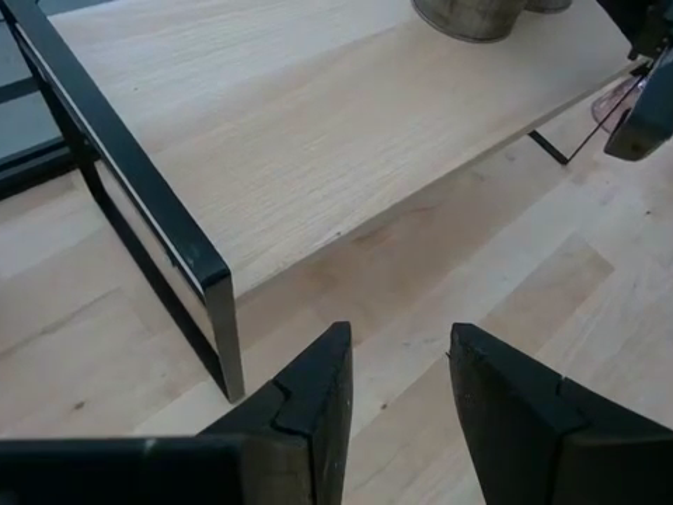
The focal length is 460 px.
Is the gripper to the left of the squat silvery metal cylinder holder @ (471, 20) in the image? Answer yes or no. yes
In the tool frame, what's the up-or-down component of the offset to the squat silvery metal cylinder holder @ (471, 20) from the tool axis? 0.100m up
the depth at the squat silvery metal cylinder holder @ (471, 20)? 0.291m
